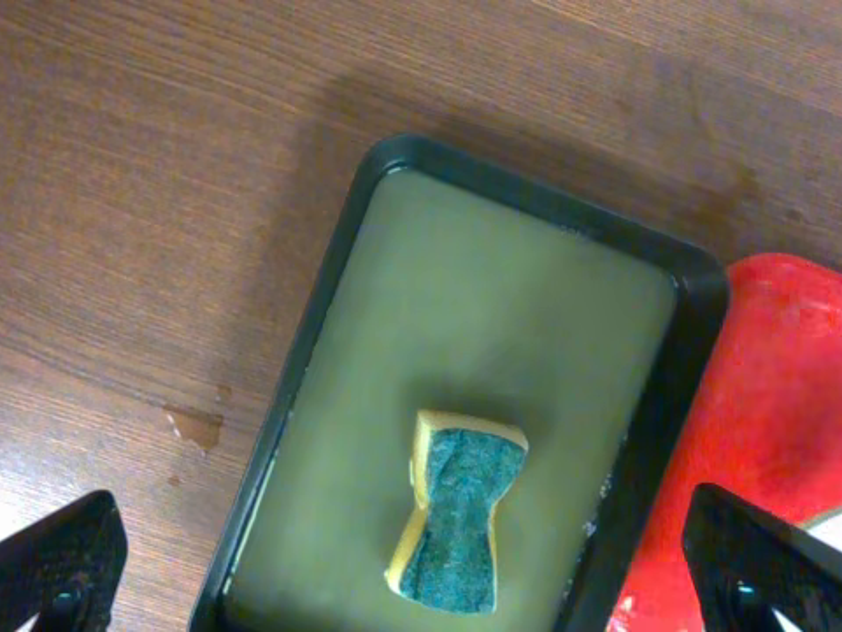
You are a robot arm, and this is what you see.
Query: Depth reading at the sponge located at (470, 450) (inches)? Number only.
Result: 10.9
Query: how far sideways is the sponge located at (470, 450) from the tool tip
In inches, please.
Result: 1.2 to the right
Query: What's the left-right separation from the fingertips to the red tray located at (825, 427) (inches)?
Result: 9.2 to the right
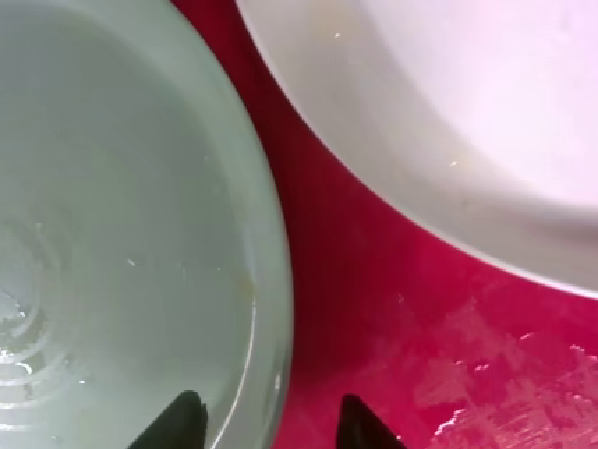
Query: Depth reading at the white plate located at (516, 112) (inches)? Number only.
Result: 4.0
Query: how far sideways is the white plate located at (516, 112) from the tool tip
In inches, please.
Result: 2.2 to the right
